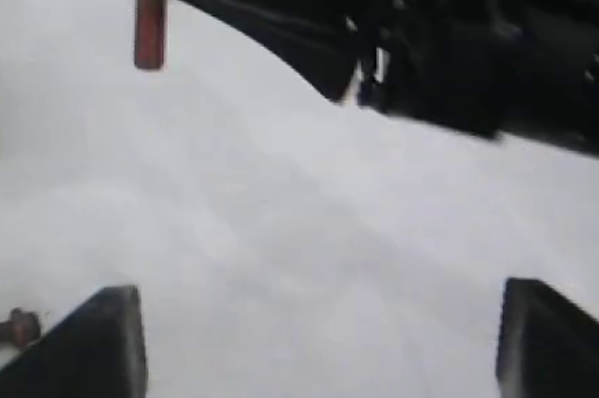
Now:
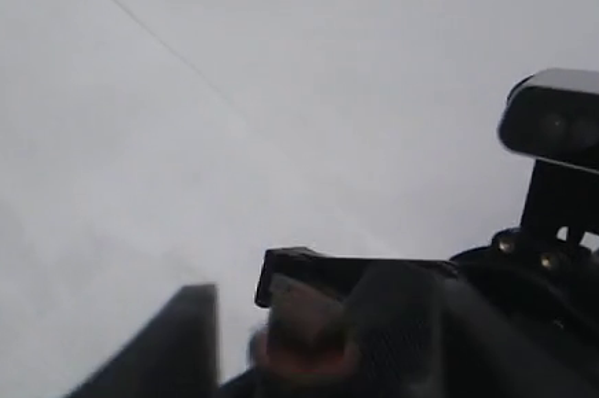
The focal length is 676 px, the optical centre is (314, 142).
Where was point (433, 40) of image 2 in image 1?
out of view
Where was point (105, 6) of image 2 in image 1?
out of view
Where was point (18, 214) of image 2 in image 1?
[213, 142]
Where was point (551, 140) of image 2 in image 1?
moved
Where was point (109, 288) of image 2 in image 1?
[279, 226]
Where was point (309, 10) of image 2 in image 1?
hidden
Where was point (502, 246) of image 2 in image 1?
moved
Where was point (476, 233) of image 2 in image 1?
out of view
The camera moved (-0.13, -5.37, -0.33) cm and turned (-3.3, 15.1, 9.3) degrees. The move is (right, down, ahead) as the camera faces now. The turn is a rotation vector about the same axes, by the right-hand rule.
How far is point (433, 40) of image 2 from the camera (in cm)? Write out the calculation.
Same point in image 1: out of view, so can't triangulate
Depth ~ 61.2 cm
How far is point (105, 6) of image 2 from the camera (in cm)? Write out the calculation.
Same point in image 1: out of view, so can't triangulate
Depth ~ 68.7 cm
